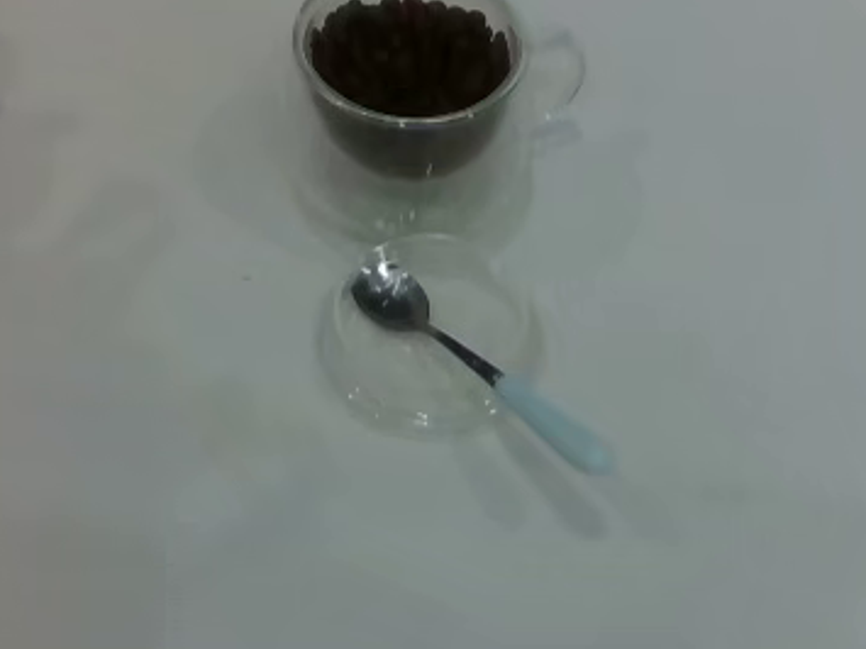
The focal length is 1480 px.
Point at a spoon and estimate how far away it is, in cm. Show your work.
Pixel: (389, 291)
Opposite edges: (359, 270), (608, 470)
Span in pixels = √((608 − 359)² + (470 − 270)²) = 319 px
Physical span ≈ 12.8 cm
Distance = focal length × physical span / span in pixels = 1480 × 12.8 / 319 = 59.4 cm
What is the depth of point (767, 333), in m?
0.584
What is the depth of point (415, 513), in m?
0.531
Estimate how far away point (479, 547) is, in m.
0.525
